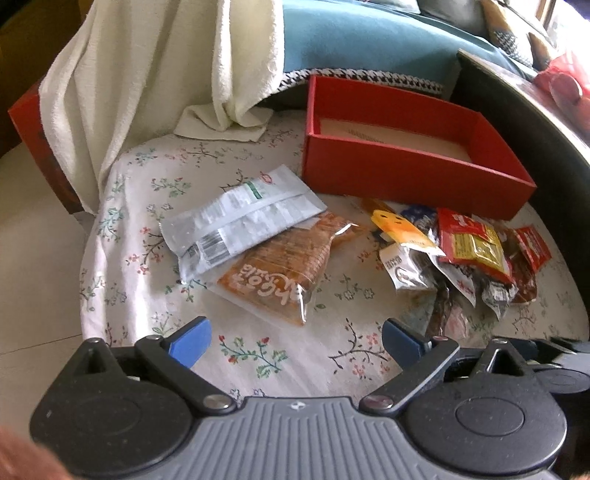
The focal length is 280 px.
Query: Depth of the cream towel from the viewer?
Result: Roughly 24.1 cm.
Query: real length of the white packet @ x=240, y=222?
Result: 14.0 cm or so.
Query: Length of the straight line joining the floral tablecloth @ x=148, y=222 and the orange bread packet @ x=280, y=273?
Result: I get 15.7 cm.
